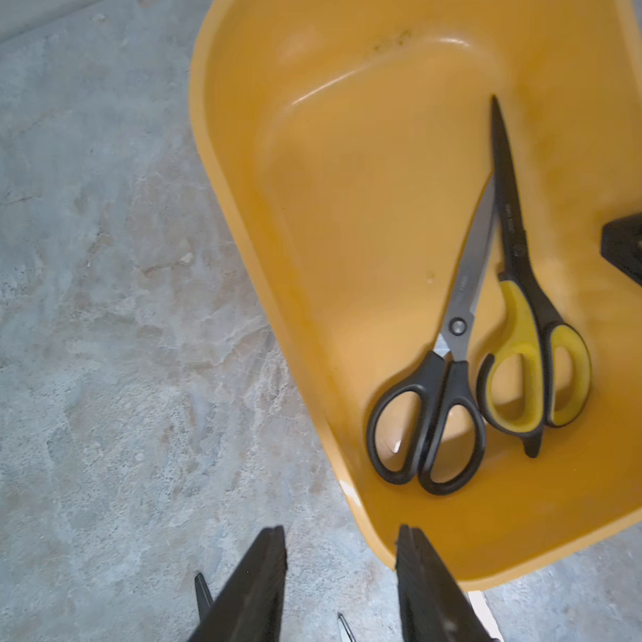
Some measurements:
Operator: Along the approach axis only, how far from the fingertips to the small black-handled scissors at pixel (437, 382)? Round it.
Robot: It's 4 in.
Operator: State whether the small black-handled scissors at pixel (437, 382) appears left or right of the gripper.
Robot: Looks like right.
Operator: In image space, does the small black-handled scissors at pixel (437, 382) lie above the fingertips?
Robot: Yes.
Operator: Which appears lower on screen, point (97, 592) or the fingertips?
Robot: Point (97, 592) is lower in the photo.
